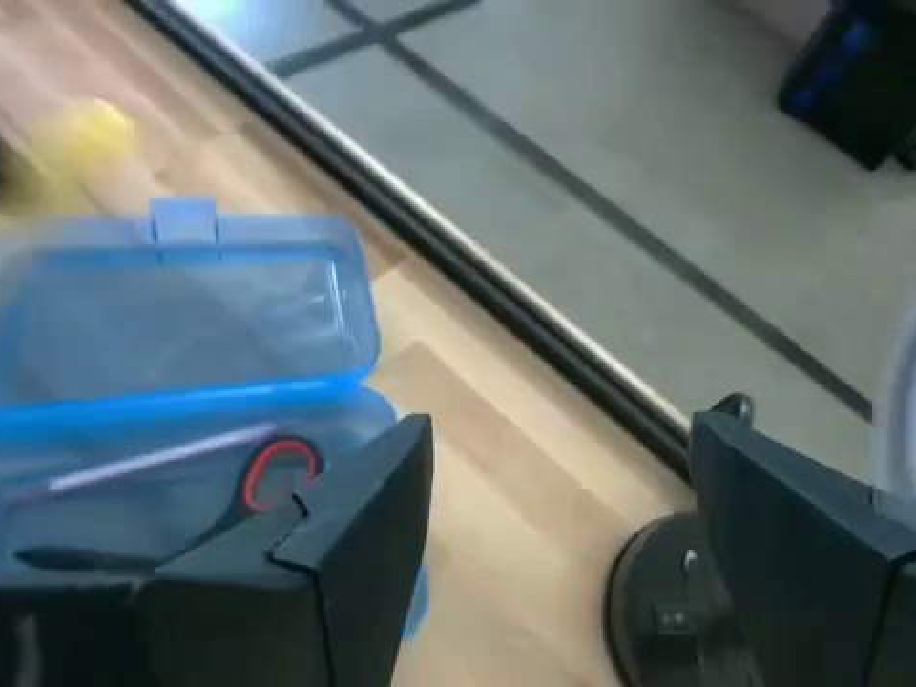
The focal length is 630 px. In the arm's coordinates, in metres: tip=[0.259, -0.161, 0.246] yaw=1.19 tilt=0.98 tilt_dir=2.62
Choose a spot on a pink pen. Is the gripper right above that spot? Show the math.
Pink pen: pixel (149, 458)
Where the gripper would land: (430, 659)
Offset right in the image: about -0.159 m
Offset up in the image: about 0.087 m
Image right, in the arm's axes = (cos(yaw), sin(yaw)) = (cos(1.19), sin(1.19)) = (0.372, 0.928)
Image up, in the arm's axes = (-sin(yaw), cos(yaw)) = (-0.928, 0.372)
Move = offset right * image right + offset up * image up = -0.159 * (0.372, 0.928) + 0.087 * (-0.928, 0.372) = (-0.140, -0.115) m
New position = tip + move = (0.259, -0.161) + (-0.140, -0.115) = (0.119, -0.276) m
Distance to move = sqrt((-0.140)^2 + (-0.115)^2) = 0.181 m
Lined up (within 0.02 m)? 0.181 >= 0.02, so no
